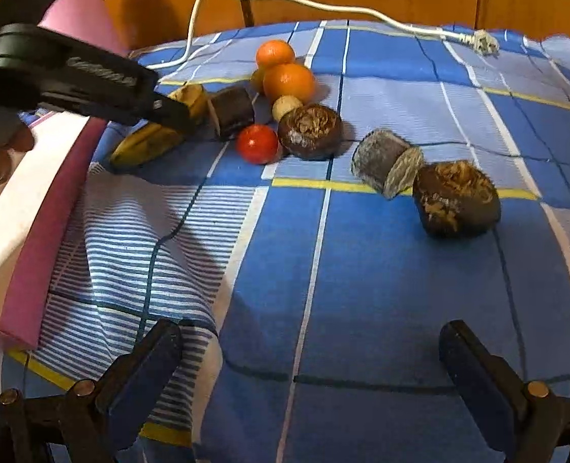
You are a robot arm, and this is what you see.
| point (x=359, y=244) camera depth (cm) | 15 |
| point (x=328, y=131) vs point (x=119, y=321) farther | point (x=328, y=131) |
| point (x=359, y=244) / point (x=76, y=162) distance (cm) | 22 |
